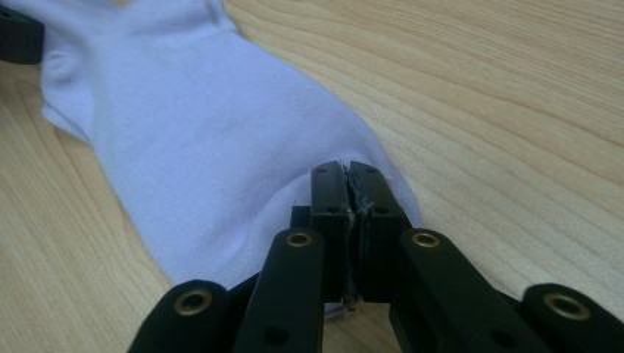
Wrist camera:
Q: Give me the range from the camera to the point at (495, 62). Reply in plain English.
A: Estimated at 0.135 m.
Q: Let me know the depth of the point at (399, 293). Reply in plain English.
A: The depth is 0.071 m.
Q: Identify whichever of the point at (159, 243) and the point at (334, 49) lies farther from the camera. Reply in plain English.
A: The point at (334, 49) sits farther back.
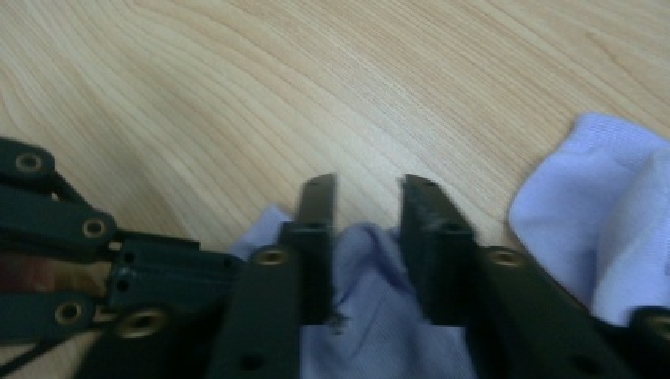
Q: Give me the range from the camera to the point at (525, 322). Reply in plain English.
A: Estimated at 0.051 m.
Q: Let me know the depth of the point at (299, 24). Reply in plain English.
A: The depth is 0.173 m.
